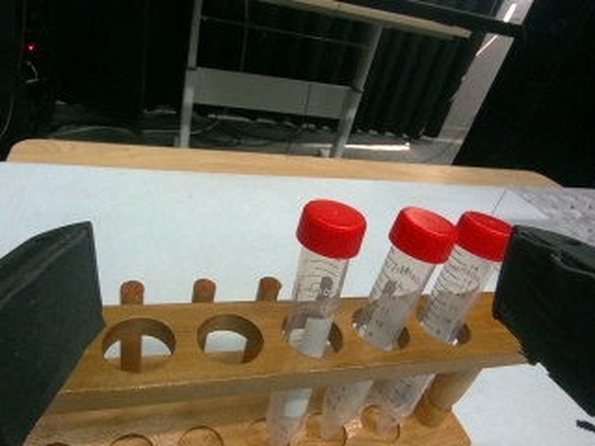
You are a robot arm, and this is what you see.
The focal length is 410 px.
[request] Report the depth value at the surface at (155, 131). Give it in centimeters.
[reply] 191.9
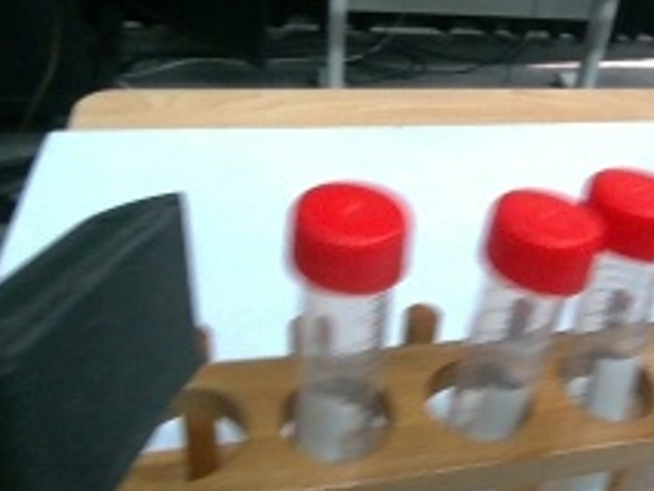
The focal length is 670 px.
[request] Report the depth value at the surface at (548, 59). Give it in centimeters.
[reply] 210.1
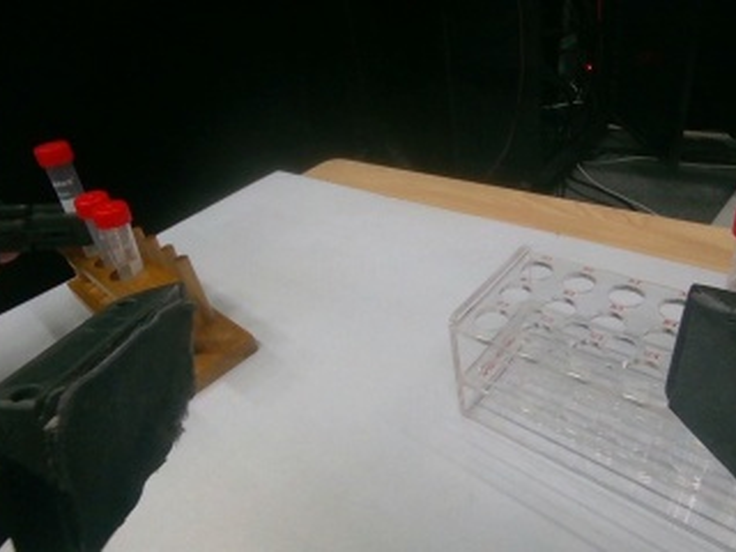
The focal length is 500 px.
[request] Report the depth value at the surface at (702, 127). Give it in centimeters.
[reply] 186.0
